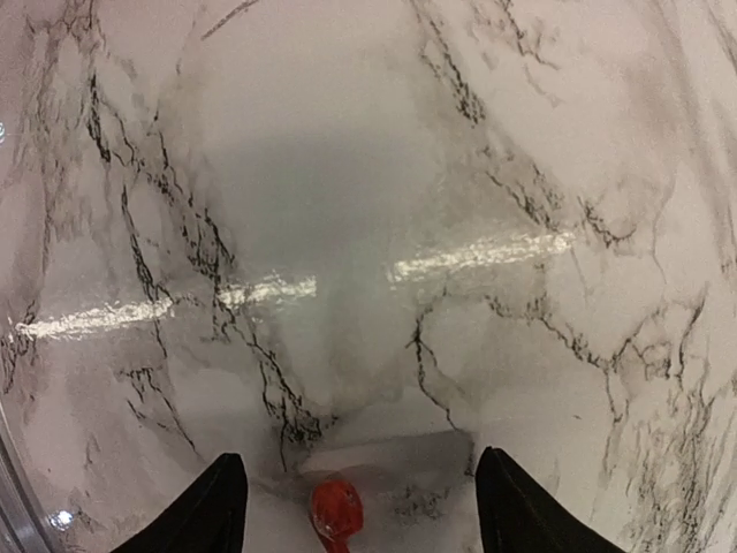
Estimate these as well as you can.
Please determine how far apart point (214, 477) and point (54, 145) are. Give it in m. Use a full sentence. As the crow flies, point (214, 477) to point (54, 145) is 0.107 m.
Report the depth value at point (675, 99). Give it in m. Use a full sentence. Looking through the camera, point (675, 99) is about 0.092 m away.
How far from point (374, 282) is point (552, 179)? Give it in m. Use a full sentence. The segment joining point (552, 179) and point (374, 282) has a length of 0.054 m.
What's the straight distance from point (291, 307) over to point (675, 99)? Give it in m. Use a full sentence. Taking depth into account, point (291, 307) and point (675, 99) are 0.136 m apart.
